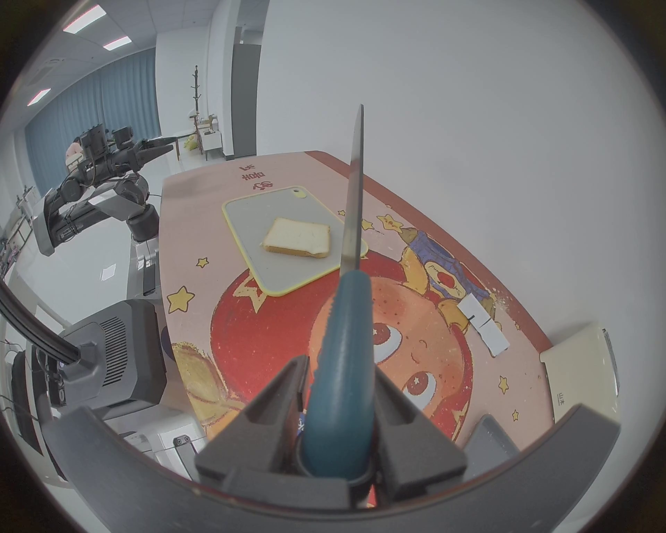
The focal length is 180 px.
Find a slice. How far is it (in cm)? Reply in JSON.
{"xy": [308, 239], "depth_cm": 29.4}
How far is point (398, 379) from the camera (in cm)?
18.9
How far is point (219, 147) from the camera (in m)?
2.30
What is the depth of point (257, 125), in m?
1.07
